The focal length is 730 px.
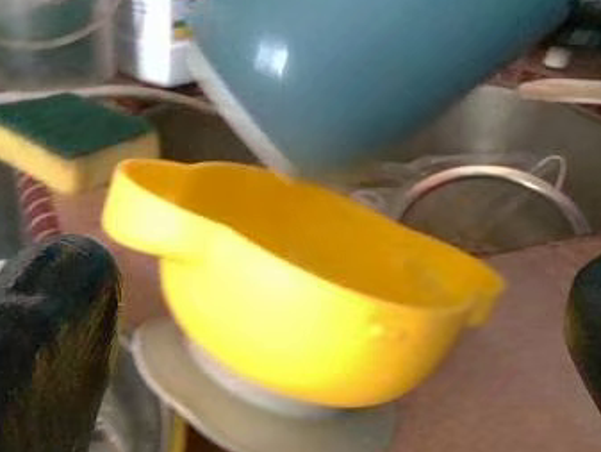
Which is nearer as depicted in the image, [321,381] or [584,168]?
[321,381]

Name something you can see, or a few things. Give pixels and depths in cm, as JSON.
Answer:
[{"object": "small pale saucer", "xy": [255, 418], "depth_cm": 22.2}]

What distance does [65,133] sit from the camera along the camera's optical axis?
1.383 feet

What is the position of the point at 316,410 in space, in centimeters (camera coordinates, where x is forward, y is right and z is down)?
(23.2, 0.5, 5.9)

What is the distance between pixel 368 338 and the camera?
203 millimetres

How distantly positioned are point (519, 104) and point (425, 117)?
494mm

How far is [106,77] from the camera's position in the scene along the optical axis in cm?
54.8

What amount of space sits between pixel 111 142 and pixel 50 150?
34 millimetres

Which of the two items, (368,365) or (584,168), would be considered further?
(584,168)

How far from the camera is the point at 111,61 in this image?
1.803ft

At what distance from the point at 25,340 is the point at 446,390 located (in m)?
0.231

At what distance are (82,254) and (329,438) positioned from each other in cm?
16.0

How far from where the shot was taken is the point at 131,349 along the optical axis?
250 mm

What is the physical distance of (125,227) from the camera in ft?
0.689

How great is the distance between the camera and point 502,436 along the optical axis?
26.0 cm

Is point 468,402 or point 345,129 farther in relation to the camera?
point 468,402

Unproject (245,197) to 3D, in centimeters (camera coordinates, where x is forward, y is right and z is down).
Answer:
(26.9, -2.1, -1.1)

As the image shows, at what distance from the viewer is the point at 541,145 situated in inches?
26.27
